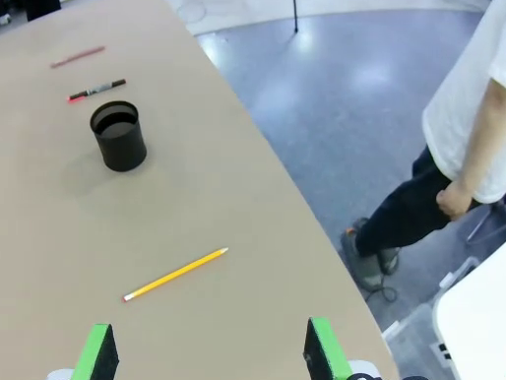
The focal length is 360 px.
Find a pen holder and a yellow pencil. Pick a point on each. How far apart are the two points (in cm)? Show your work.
Pen holder: pixel (122, 123), depth ≈ 60.0 cm
Yellow pencil: pixel (219, 253), depth ≈ 55.7 cm
Offset across the image ≈ 27.8 cm
Depth offset = 60.0 − 55.7 = 4.3 cm
Total distance = √(offset across the image² + depth offset²) = √(27.8² + 4.3²) = 28.1 cm
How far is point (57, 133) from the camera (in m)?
0.667
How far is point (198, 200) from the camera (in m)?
0.600
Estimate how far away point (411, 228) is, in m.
1.026
